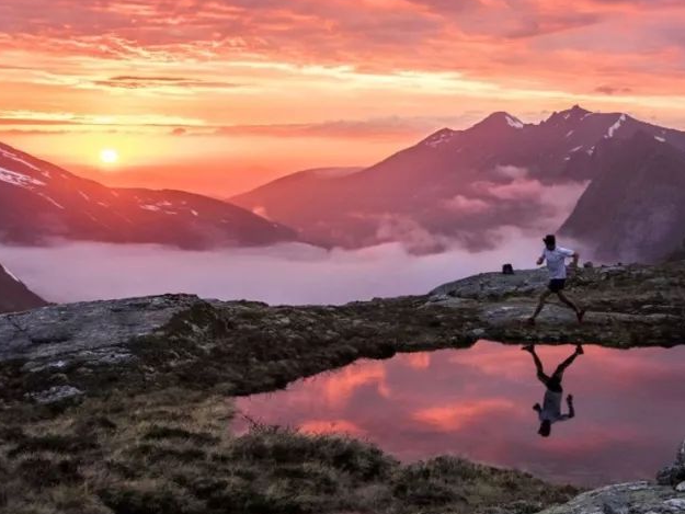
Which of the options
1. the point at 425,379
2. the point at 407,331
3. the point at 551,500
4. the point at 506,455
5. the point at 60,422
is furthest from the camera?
the point at 407,331

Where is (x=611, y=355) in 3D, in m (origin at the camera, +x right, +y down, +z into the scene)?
(13.38, 4.93, 38.83)

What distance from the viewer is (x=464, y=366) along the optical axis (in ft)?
129

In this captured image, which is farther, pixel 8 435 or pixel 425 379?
pixel 425 379

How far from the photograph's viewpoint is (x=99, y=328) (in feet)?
143

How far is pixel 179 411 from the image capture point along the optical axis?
33.1m

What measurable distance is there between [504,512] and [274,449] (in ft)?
34.1

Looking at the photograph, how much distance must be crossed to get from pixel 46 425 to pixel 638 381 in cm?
2400

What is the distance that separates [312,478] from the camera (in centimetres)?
2609

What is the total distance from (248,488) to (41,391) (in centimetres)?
1481

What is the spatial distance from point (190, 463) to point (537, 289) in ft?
158

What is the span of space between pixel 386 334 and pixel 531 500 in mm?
26746

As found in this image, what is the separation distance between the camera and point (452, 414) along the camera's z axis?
103 feet

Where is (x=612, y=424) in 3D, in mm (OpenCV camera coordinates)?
(9412, 5860, 27152)

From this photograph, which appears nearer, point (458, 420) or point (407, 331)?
point (458, 420)

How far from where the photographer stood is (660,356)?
39.1m

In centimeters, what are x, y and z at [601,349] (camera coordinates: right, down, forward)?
(1350, 482, 4070)

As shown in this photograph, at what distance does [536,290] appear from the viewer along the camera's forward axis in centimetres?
6922

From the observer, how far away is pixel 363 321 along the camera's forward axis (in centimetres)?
5298

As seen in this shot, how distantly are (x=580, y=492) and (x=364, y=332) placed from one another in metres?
27.6

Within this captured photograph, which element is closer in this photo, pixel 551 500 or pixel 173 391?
pixel 551 500

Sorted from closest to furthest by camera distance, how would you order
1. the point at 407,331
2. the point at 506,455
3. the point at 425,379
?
1. the point at 506,455
2. the point at 425,379
3. the point at 407,331

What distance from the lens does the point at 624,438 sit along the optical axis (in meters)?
25.8
